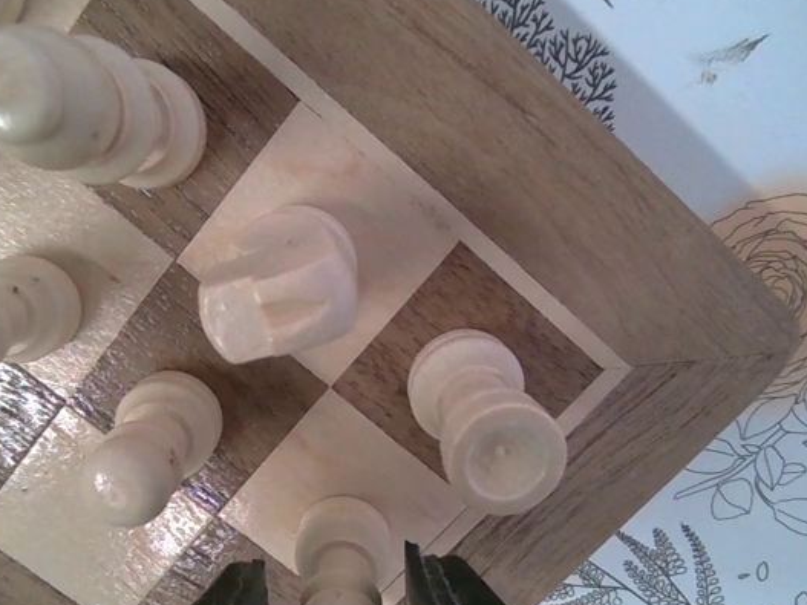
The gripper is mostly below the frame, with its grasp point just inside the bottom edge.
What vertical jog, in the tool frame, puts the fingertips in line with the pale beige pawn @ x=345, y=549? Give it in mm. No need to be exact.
5 millimetres up.
